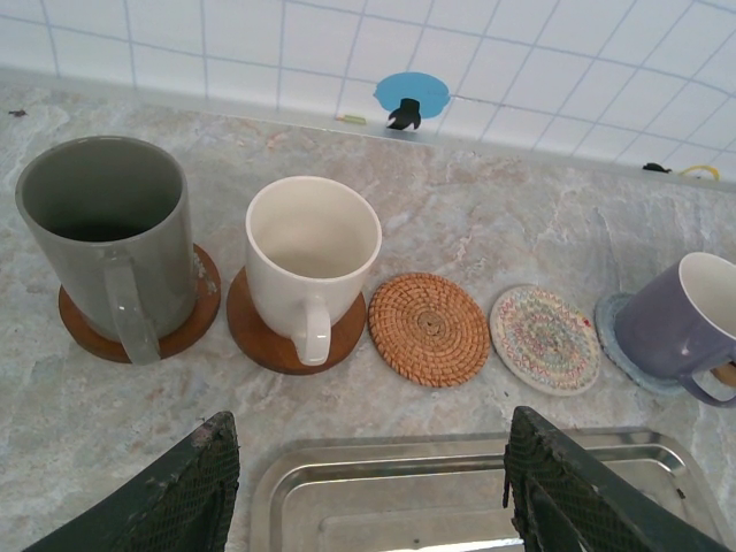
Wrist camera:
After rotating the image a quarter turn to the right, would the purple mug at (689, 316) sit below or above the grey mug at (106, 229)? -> Below.
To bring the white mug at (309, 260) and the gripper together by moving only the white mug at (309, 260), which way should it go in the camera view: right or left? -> Right.
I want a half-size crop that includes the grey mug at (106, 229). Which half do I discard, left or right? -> Right.
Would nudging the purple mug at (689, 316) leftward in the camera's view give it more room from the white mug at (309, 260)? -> No.
